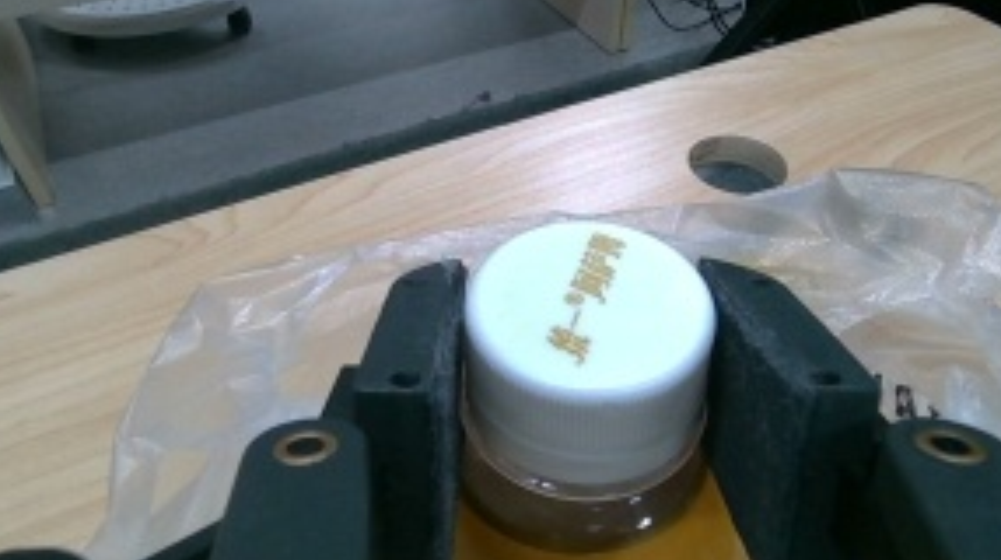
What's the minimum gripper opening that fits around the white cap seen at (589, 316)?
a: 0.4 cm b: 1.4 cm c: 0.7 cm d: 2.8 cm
d

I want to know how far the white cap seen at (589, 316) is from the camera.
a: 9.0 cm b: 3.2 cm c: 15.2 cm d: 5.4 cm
a

